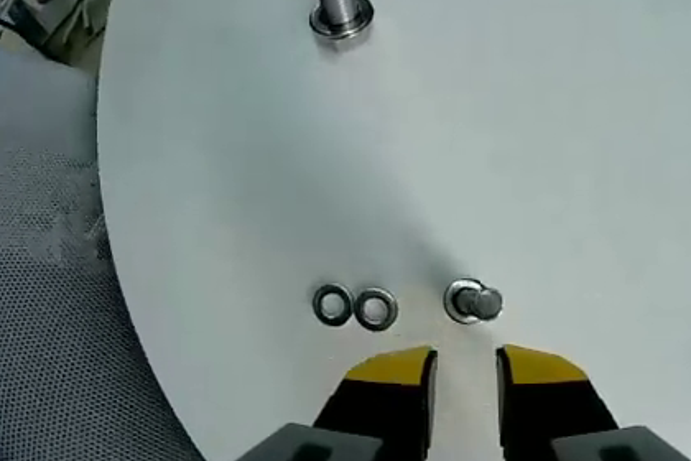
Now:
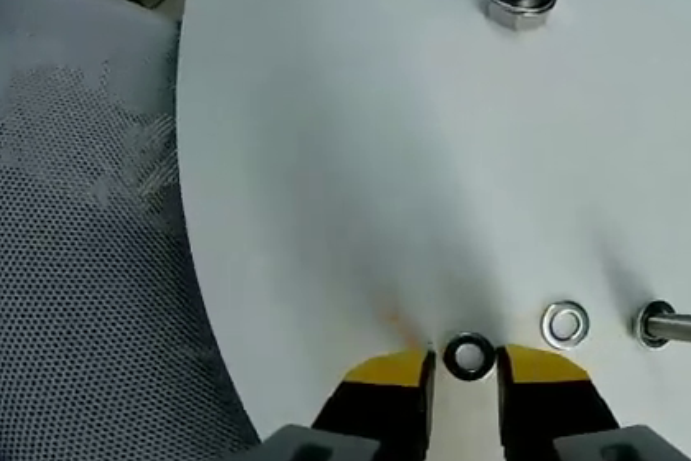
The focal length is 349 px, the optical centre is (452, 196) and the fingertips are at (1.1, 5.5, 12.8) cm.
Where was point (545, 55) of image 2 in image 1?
[363, 70]
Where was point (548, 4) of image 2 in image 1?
[363, 23]
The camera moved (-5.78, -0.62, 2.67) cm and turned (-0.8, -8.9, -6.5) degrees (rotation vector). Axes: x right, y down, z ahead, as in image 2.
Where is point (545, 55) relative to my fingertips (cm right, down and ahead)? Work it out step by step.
Match in image 1: (363, 70)
Lens distortion: too large to triangulate
Depth ≈ 15.8 cm
Right of the camera ≈ 4.6 cm
Down from the camera ≈ -7.0 cm
Offset = (right, down, depth) - fingertips = (4.6, -7.0, 15.8) - (1.1, 5.5, 12.8) = (3.5, -12.5, 3.0) cm
If I closed now, would that point be between the fingertips? no
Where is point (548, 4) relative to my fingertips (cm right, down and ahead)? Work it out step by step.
Match in image 1: (363, 23)
Lens distortion: too large to triangulate
Depth ≈ 14.9 cm
Right of the camera ≈ 4.8 cm
Down from the camera ≈ -9.5 cm
Offset = (right, down, depth) - fingertips = (4.8, -9.5, 14.9) - (1.1, 5.5, 12.8) = (3.7, -15.0, 2.1) cm
If I closed now, would that point be between the fingertips? no
